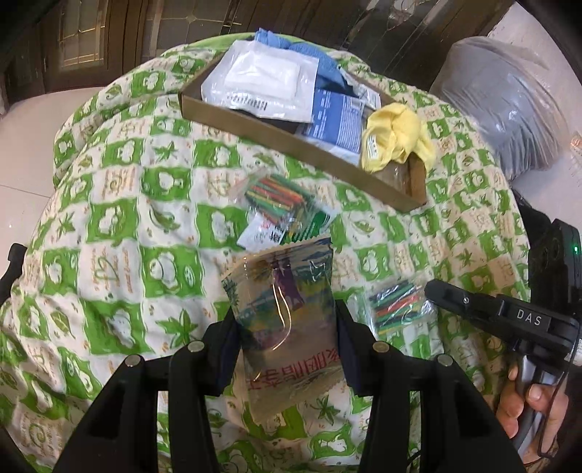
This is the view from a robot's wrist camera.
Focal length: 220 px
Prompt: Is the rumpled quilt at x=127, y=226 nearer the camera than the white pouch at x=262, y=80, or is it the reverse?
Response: The rumpled quilt

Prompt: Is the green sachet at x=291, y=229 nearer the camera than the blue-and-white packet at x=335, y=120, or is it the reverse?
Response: The green sachet

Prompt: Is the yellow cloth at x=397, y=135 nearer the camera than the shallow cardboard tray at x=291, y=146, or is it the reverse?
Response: The shallow cardboard tray

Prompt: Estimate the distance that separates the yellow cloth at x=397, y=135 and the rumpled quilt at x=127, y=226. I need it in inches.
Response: Around 12.1 inches

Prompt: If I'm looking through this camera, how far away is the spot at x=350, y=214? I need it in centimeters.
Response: Around 22.3 centimeters

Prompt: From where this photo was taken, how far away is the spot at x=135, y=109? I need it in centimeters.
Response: Around 17.3 centimeters

